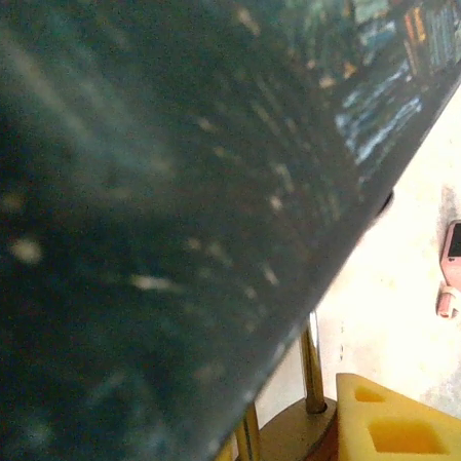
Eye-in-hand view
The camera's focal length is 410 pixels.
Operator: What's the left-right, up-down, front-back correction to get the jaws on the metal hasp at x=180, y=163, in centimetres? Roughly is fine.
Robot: left: 1 centimeter, up: 6 centimeters and back: 2 centimeters
